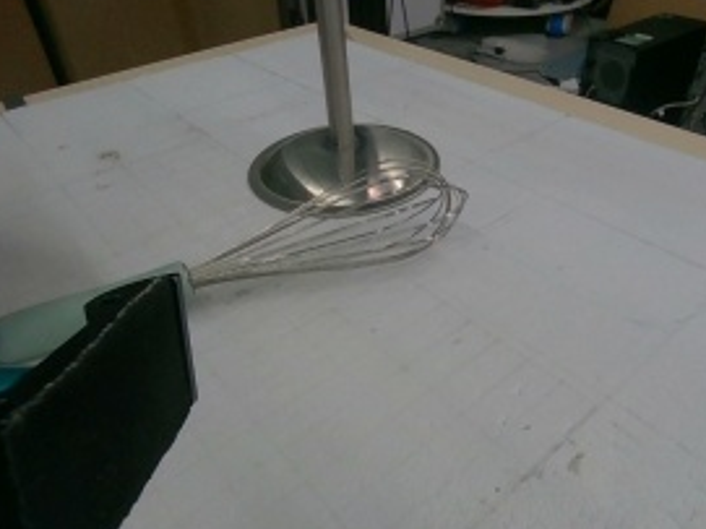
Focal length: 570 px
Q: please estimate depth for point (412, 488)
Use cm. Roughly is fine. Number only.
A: 22
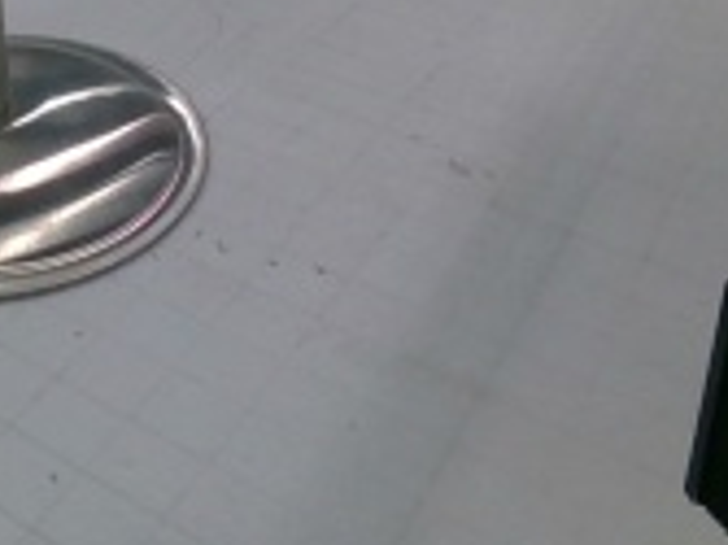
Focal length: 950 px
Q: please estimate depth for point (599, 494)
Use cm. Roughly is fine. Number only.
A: 25
